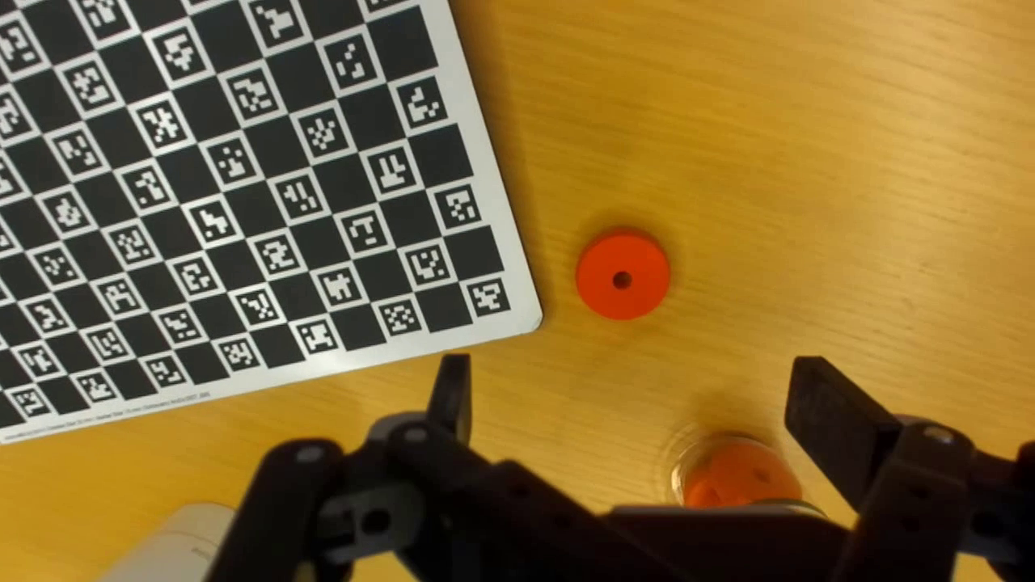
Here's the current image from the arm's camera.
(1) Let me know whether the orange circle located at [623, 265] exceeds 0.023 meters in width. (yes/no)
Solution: yes
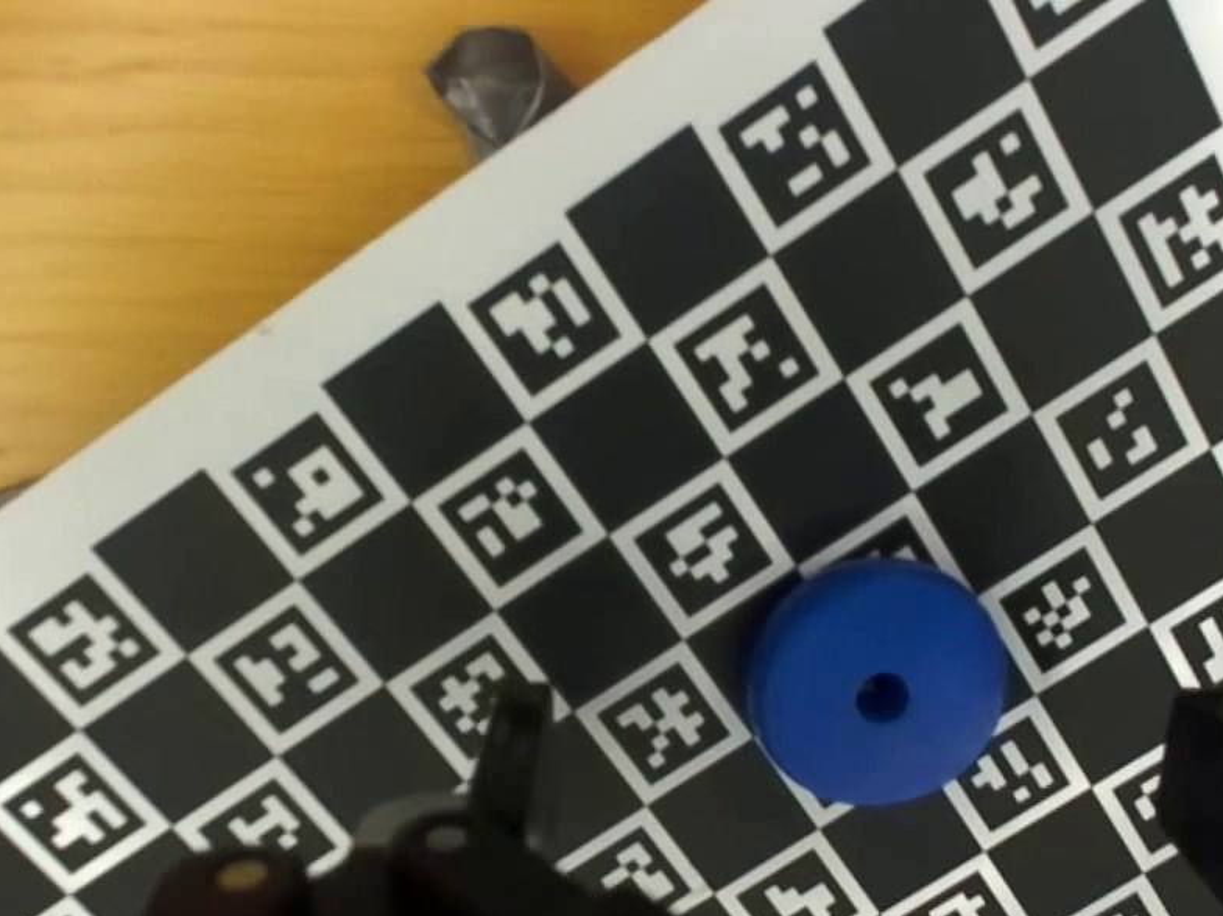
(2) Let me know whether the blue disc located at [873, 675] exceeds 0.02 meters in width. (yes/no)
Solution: yes
